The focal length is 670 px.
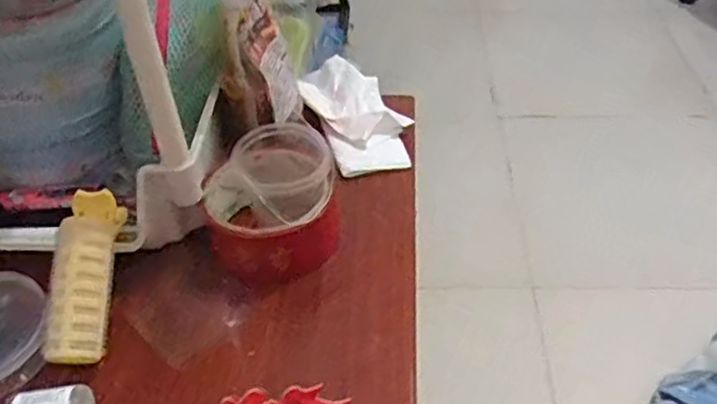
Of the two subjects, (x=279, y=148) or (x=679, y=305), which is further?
(x=679, y=305)

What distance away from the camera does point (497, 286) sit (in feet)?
4.70

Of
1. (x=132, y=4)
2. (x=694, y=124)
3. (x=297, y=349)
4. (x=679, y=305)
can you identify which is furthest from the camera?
(x=694, y=124)

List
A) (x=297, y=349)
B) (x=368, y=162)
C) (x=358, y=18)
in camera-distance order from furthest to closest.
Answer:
(x=358, y=18) → (x=368, y=162) → (x=297, y=349)

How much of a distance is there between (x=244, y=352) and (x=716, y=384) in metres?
1.07

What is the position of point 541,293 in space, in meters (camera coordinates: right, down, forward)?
(0.391, 0.195, 1.421)

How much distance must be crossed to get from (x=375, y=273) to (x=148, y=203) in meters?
0.16

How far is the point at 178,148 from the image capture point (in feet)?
1.33

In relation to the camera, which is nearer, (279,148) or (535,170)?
(279,148)

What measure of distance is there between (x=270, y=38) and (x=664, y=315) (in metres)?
1.15

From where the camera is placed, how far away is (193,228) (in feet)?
1.56

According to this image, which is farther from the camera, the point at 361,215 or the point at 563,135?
the point at 563,135

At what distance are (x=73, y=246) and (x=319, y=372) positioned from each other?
6.47 inches

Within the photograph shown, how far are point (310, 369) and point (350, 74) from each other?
28.2cm

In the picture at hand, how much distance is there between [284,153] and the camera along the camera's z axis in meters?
0.48

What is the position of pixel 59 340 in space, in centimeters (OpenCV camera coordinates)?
(-16.8, 7.8, 37.5)

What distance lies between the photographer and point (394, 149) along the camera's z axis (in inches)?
21.29

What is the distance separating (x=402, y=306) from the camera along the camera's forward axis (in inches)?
17.17

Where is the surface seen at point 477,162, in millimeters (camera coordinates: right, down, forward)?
(348, -115, 1945)

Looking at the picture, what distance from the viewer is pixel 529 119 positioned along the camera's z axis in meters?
1.86

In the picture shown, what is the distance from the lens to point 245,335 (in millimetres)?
421

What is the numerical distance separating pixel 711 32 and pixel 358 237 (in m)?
2.12

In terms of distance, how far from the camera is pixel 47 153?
1.550 ft
